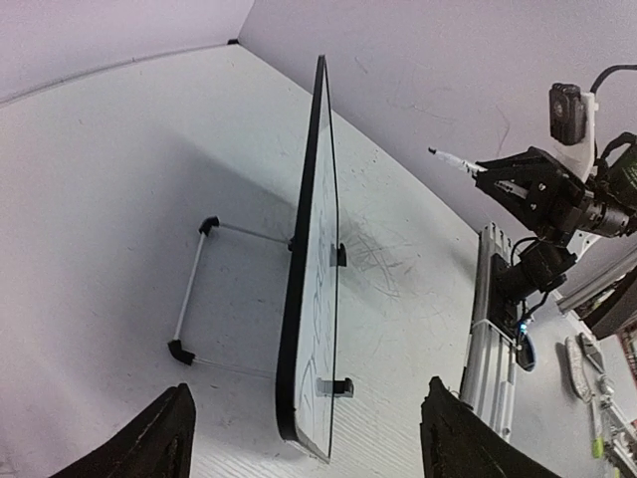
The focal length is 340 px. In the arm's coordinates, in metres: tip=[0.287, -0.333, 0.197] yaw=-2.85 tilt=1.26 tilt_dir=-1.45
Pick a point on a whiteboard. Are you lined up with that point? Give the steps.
Whiteboard: pixel (300, 321)
Where the gripper would land if it went straight down: (302, 408)
Gap right in the picture ~ -0.005 m
Gap up in the picture ~ 0.028 m
Picture right, in the arm's axes = (cos(yaw), sin(yaw)) = (cos(-2.85), sin(-2.85)) = (-0.958, -0.287)
Picture up, in the arm's axes = (-sin(yaw), cos(yaw)) = (0.287, -0.958)
Move = gap right * picture right + gap up * picture up = -0.005 * (-0.958, -0.287) + 0.028 * (0.287, -0.958) = (0.013, -0.025) m
Goal = tip + move = (0.287, -0.333) + (0.013, -0.025) = (0.300, -0.358) m
Length of the move = sqrt(0.013**2 + (-0.025)**2) = 0.028 m
Lined up (within 0.02 m)? 0.028 >= 0.02, so no
